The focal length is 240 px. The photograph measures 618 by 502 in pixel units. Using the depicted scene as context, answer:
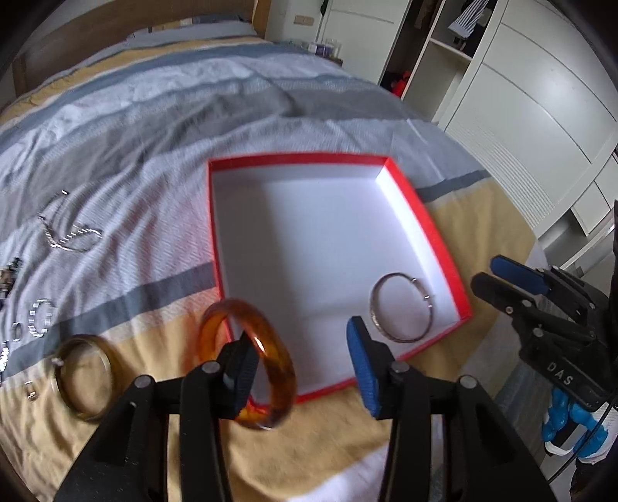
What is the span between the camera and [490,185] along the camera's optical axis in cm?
37.5

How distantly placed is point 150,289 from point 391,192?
10.91 inches

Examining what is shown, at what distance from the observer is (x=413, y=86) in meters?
1.05

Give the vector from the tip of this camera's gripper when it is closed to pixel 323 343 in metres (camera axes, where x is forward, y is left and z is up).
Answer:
(0.046, -0.014, -0.030)

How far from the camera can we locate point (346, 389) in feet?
0.52

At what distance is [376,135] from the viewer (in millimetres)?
347

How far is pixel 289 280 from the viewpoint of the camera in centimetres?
19.6

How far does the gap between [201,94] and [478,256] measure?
53.8cm

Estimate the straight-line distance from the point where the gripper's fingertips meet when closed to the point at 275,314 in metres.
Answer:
0.05

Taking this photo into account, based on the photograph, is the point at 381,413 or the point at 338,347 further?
the point at 338,347

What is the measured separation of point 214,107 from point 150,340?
1.160ft

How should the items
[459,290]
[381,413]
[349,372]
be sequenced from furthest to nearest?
1. [459,290]
2. [349,372]
3. [381,413]

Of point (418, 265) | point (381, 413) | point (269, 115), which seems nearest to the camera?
point (381, 413)

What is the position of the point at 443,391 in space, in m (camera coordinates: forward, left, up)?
(0.062, -0.047, -0.045)

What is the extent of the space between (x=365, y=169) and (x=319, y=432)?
0.28 m

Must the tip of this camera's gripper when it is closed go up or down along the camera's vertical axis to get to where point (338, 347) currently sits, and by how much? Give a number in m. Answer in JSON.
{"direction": "down", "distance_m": 0.034}

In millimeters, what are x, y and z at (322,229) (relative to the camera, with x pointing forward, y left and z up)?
(229, -16, 30)

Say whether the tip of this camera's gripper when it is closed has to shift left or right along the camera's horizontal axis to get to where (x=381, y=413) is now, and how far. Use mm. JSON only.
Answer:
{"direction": "right", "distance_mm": 24}

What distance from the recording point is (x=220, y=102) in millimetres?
320

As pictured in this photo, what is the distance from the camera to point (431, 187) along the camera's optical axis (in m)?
0.30

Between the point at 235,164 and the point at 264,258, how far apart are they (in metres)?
0.09

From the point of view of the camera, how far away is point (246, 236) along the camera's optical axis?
0.678ft

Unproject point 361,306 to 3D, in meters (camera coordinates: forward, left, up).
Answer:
(0.200, -0.048, -0.040)

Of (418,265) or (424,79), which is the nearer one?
(418,265)

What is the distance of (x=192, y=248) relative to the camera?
190 millimetres

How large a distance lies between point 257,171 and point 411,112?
1.591ft

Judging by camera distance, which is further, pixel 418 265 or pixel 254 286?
pixel 418 265
